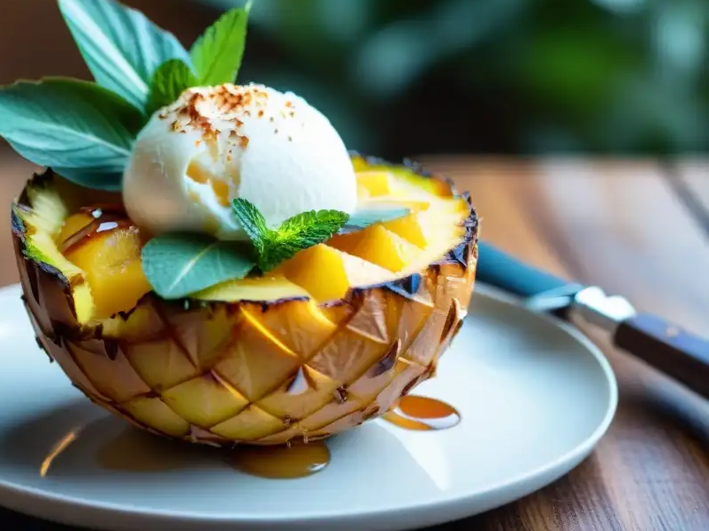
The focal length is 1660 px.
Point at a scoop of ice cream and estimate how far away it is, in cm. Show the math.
Pixel: (235, 162)
Edge pixels: (125, 173), (346, 151)
Span in pixels = sqrt((346 - 125)**2 + (173 - 151)**2) = 222 px
Real span ~ 6.3 cm
Depth = focal length * real span / span in pixels = 1660 * 6.3 / 222 = 47.1 cm
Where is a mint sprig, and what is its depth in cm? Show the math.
Pixel: (285, 231)
Edge pixels: (247, 234), (343, 225)
Span in pixels = sqrt((343 - 247)**2 + (234 - 225)**2) = 96 px
Real span ~ 2.6 cm
Depth = focal length * real span / span in pixels = 1660 * 2.6 / 96 = 45.0 cm
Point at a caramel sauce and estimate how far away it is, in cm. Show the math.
Pixel: (282, 460)
Edge pixels: (231, 462), (329, 458)
Span in pixels = sqrt((329 - 231)**2 + (462 - 458)**2) = 98 px
Real span ~ 2.7 cm
Depth = focal length * real span / span in pixels = 1660 * 2.7 / 98 = 45.7 cm
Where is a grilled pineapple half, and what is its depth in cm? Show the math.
Pixel: (251, 327)
Edge pixels: (34, 319), (465, 308)
Span in pixels = sqrt((465 - 34)**2 + (319 - 308)**2) = 431 px
Real span ~ 11.5 cm
Depth = focal length * real span / span in pixels = 1660 * 11.5 / 431 = 44.3 cm
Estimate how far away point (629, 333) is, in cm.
55.0
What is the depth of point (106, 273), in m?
0.451
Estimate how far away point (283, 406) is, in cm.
43.9
